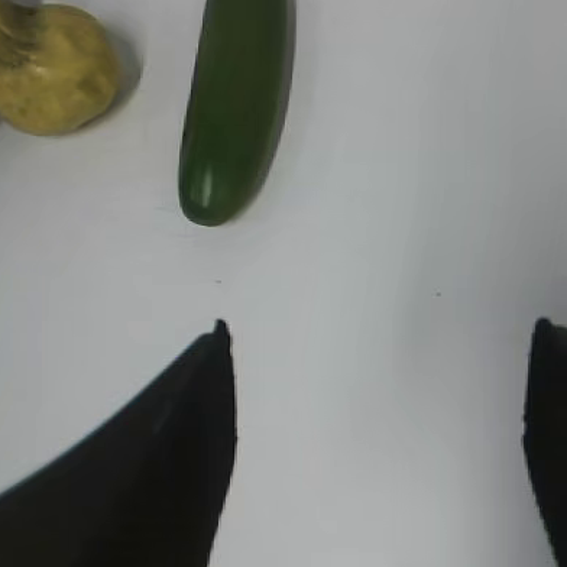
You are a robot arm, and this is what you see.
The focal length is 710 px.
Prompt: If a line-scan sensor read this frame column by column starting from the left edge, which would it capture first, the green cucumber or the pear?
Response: the pear

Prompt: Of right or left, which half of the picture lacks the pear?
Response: right

